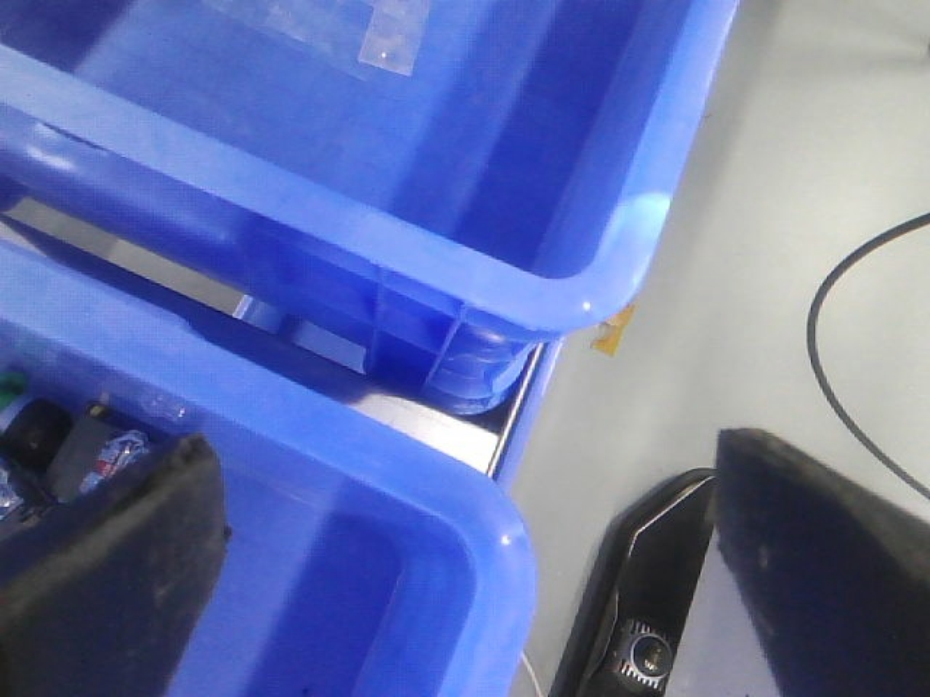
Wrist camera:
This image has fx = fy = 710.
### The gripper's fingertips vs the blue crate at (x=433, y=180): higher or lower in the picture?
In the picture, the gripper's fingertips appear lower than the blue crate at (x=433, y=180).

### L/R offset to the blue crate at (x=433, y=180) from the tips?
That's 1.3 cm to the left.

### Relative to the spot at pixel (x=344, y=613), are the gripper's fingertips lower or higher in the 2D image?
In the 2D image, the gripper's fingertips appear higher than the spot at pixel (x=344, y=613).

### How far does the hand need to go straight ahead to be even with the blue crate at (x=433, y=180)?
About 28.1 cm, forward only.

